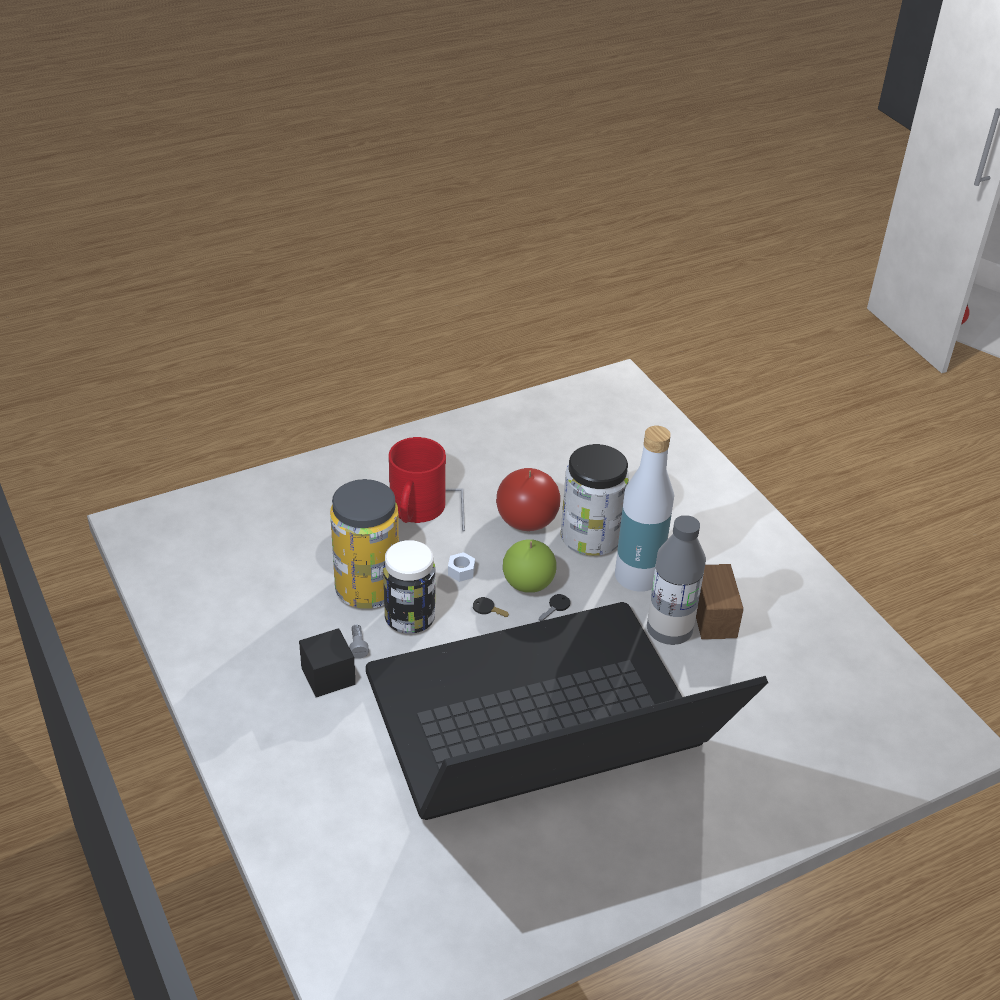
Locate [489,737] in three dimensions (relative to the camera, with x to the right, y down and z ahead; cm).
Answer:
(-1.2, 26.5, 156.3)

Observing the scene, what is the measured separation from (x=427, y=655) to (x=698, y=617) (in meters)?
0.337

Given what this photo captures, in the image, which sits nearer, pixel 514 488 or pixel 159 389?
pixel 514 488

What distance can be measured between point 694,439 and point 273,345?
1468 mm

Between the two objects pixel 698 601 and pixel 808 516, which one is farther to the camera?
pixel 808 516

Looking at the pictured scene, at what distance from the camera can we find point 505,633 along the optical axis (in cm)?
168.4

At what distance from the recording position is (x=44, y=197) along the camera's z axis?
365.9 centimetres

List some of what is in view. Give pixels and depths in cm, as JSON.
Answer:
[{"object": "bottle", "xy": [645, 514], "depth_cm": 167.6}, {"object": "nut", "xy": [464, 562], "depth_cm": 178.0}]

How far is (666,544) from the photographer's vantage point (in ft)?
5.329

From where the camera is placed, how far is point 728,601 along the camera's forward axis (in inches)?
66.08

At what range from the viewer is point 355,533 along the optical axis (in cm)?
163.3

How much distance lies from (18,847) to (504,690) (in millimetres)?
994

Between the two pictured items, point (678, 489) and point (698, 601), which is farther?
point (678, 489)

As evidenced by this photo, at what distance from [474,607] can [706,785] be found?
0.367 meters

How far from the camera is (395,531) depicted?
1.665 m

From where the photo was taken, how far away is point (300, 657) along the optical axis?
64.31 inches

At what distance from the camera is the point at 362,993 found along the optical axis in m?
1.342

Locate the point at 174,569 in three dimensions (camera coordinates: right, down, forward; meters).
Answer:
(-0.410, 0.088, 1.763)
